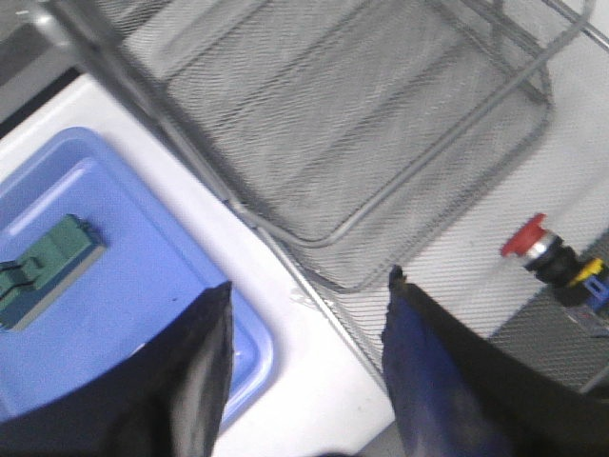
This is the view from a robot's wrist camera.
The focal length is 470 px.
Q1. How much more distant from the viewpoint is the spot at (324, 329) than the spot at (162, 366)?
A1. About 34.5 cm

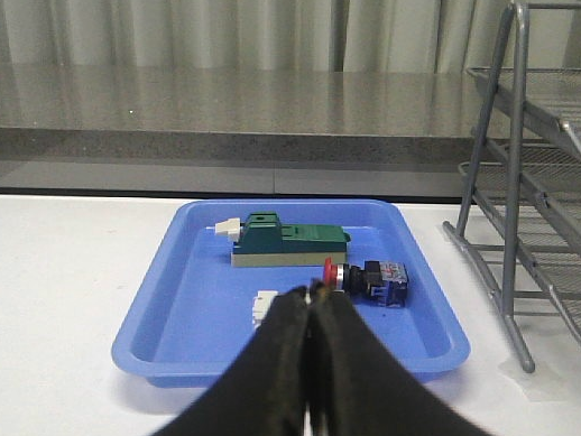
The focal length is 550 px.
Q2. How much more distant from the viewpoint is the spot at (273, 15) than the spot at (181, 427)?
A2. About 114.6 cm

